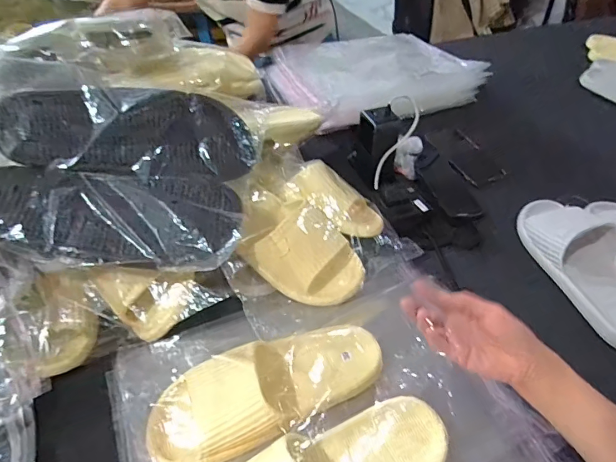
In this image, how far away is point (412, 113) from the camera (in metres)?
0.636

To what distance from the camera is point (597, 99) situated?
3.441 feet

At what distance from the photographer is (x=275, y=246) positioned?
508 millimetres

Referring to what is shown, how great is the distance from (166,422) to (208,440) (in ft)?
0.159

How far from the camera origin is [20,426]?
32.0 centimetres

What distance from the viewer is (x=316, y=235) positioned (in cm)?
50.9

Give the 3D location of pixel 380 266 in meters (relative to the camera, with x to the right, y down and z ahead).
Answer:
(0.099, 0.048, 0.556)

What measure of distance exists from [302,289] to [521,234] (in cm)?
36.7

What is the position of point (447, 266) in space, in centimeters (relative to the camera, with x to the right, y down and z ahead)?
(20.1, 5.2, 58.5)

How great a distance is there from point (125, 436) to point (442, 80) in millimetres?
864

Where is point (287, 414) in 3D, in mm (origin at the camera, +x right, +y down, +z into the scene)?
(-18, 167, 382)

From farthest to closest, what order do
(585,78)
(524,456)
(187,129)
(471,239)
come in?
1. (585,78)
2. (471,239)
3. (187,129)
4. (524,456)

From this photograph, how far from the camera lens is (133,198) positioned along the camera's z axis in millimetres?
460

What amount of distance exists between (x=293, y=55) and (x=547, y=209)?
2.281 feet

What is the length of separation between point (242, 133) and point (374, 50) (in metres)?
0.668

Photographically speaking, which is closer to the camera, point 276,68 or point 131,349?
point 131,349

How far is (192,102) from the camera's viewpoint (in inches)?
20.37

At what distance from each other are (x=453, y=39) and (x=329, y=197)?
139.9 centimetres

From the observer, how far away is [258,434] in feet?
1.248

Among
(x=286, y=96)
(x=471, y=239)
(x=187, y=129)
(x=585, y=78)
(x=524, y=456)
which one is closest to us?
(x=524, y=456)

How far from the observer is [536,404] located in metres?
0.384

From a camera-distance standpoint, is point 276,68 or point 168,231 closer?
point 168,231

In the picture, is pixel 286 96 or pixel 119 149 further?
pixel 286 96
